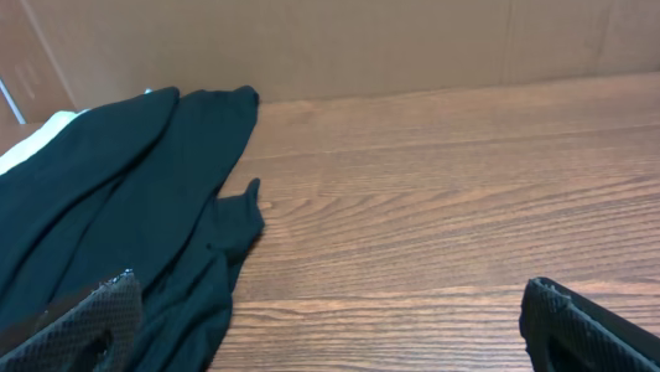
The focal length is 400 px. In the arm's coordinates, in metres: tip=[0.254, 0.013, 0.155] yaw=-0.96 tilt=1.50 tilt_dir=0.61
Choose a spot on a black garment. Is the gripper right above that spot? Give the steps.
Black garment: at (104, 206)
Spot straight below the gripper: below the image
Error right in the image ≈ -0.224 m
Error up in the image ≈ 0.230 m
Image right, in the arm's axes = (cos(yaw), sin(yaw)) = (cos(-0.96), sin(-0.96)) = (0.574, -0.819)
Image up, in the arm's axes = (-sin(yaw), cos(yaw)) = (0.819, 0.574)
Move = error right × image right + error up × image up = -0.224 × (0.574, -0.819) + 0.230 × (0.819, 0.574) = (0.060, 0.315) m
Goal = tip + move = (0.254, 0.013) + (0.060, 0.315) = (0.314, 0.328) m
Length of the move = √(0.060² + 0.315²) = 0.321 m
Lined up (within 0.02 m)? 0.321 ≥ 0.02, so no
